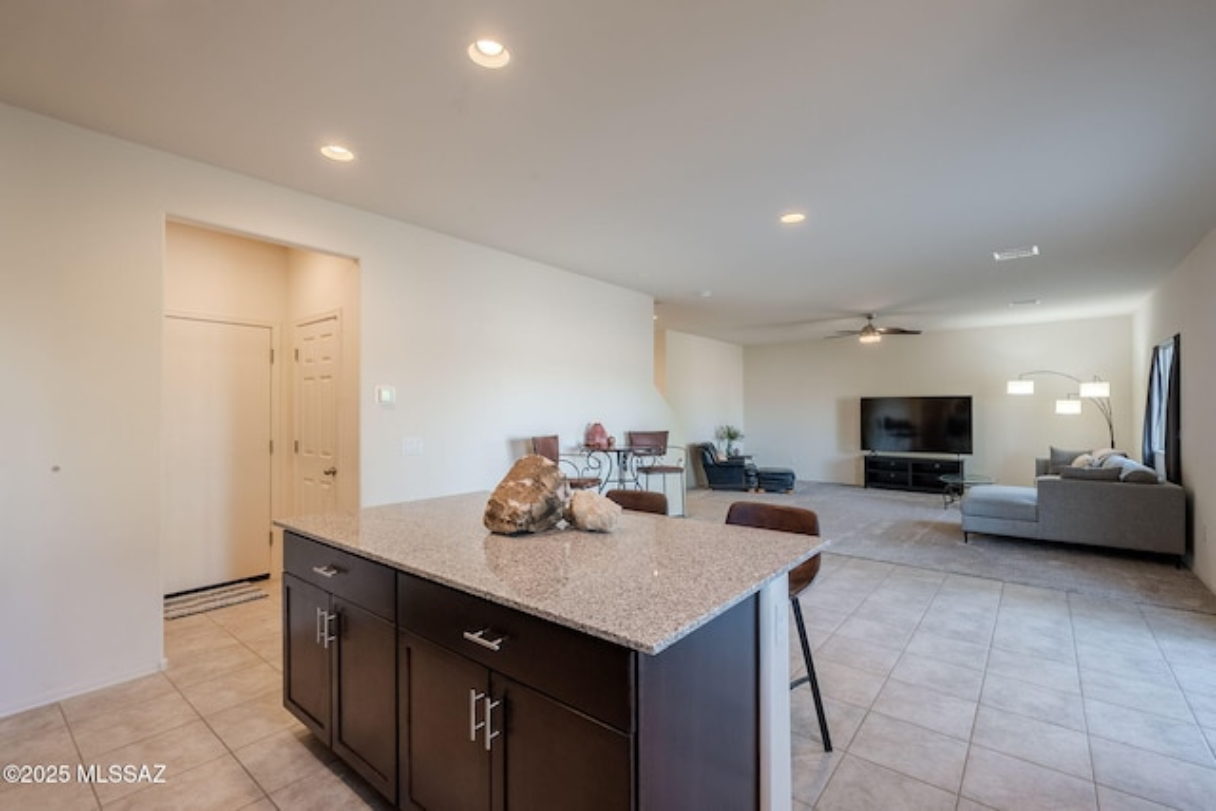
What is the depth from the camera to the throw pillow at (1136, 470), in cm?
487.5
